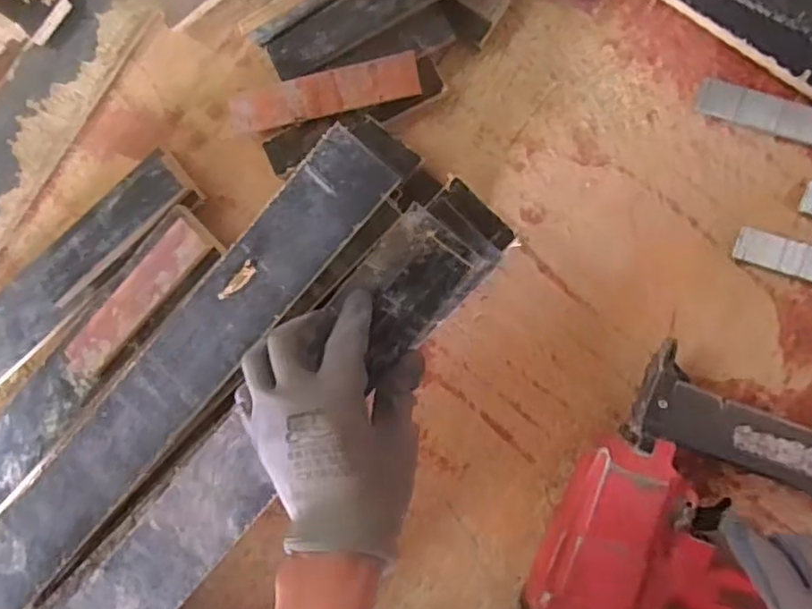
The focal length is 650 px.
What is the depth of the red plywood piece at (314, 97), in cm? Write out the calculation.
Endpoints: (230, 117), (418, 72)
Physical span ≈ 16.1 cm
Span in the image = √((418 - 230)² + (117 - 72)²) = 193 px
Depth = focal length × physical span / span in the image = 650 × 16.1 / 193 = 54.2 cm
